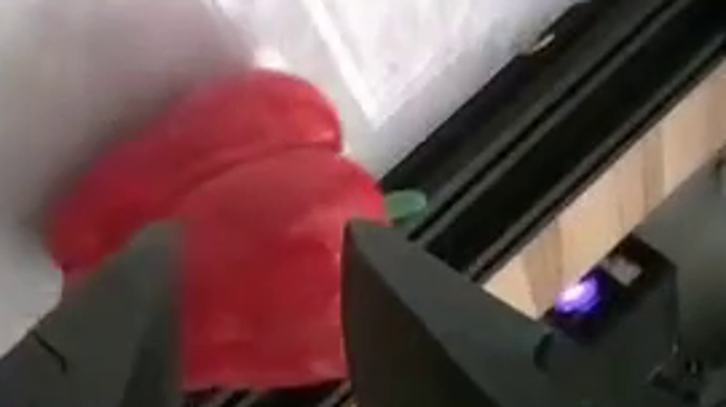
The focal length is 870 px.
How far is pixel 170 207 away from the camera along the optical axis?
0.174 metres

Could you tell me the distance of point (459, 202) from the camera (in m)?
0.303

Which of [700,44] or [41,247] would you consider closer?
[41,247]

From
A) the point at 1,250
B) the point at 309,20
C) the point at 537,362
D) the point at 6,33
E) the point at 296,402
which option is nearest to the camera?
the point at 537,362

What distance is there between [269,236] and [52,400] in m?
0.104

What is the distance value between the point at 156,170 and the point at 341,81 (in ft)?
0.271

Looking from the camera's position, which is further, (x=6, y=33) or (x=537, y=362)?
(x=6, y=33)

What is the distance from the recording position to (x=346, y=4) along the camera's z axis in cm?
23.1

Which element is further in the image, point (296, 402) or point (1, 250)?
point (296, 402)

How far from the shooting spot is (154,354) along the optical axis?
0.076m

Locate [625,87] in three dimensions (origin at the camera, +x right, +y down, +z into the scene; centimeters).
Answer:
(9.2, -4.3, 33.7)

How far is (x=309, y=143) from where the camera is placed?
186mm

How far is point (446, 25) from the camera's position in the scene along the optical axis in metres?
0.265

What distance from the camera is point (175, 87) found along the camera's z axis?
20.7 cm

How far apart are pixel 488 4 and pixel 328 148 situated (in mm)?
107

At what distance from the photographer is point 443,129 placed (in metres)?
0.295

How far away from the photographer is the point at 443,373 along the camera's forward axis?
0.252ft

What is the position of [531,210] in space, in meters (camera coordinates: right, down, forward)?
(0.059, 0.001, 0.336)

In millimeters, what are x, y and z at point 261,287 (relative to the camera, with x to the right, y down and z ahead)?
(-20, 16, 165)

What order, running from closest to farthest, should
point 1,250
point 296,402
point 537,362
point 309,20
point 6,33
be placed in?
point 537,362 → point 6,33 → point 1,250 → point 309,20 → point 296,402

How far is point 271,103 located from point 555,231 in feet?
0.733

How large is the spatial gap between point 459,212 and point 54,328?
0.800 feet
